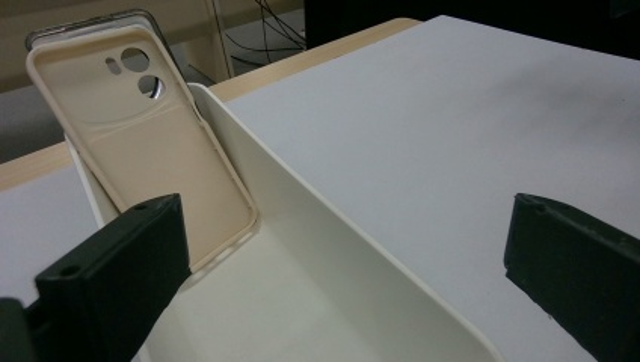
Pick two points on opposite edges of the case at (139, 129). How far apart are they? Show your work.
True size ≈ 18.2 cm
Endpoints: (77, 22), (214, 257)
Apparent size = √((214 - 77)² + (257 - 22)²) = 272 px
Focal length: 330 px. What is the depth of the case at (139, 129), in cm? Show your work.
Distance from the camera = focal length × true size / apparent size = 330 × 18.2 / 272 = 22.1 cm
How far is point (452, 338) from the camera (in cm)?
12.6
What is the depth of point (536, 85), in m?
0.43
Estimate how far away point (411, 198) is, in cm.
29.0
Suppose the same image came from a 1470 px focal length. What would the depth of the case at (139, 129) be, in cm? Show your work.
Distance from the camera = focal length × true size / apparent size = 1470 × 18.2 / 272 = 98.4 cm
